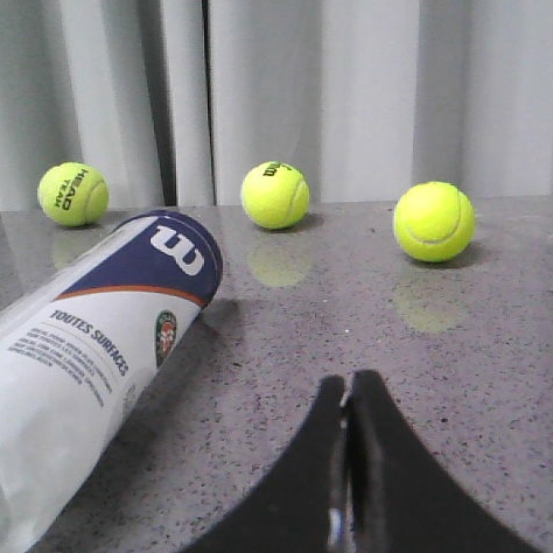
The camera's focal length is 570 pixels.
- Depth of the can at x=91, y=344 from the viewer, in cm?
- approximately 24.0cm
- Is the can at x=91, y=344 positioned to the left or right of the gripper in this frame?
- left
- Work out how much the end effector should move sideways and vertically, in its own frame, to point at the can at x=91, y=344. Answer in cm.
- left: 11.1cm, down: 4.6cm
